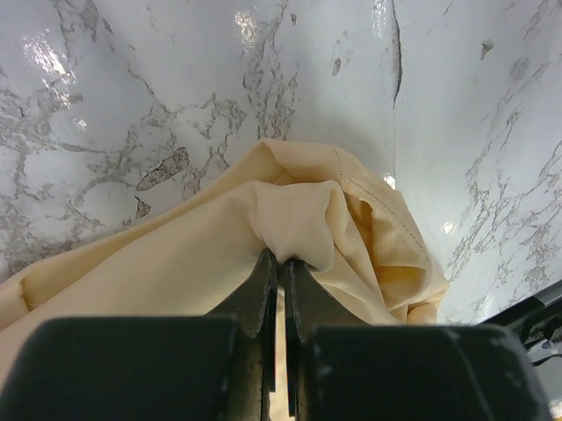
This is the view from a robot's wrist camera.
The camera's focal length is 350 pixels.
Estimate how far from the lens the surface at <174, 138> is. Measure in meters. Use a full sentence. Looking through the camera, the surface at <174, 138> is about 0.140 m away.
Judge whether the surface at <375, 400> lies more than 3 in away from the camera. No
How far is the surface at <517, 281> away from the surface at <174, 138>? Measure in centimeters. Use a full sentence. distance from the surface at <517, 281> to the surface at <174, 138> is roughly 36.2 cm
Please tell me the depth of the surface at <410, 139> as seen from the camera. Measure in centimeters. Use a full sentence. The distance between the lens and the surface at <410, 139> is 18.6 cm.
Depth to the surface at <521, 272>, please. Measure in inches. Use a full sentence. Relative to the camera, the surface at <521, 272> sits at a depth of 13.2 in.
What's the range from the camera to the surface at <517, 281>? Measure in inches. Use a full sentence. The surface at <517, 281> is at a depth of 13.6 in.
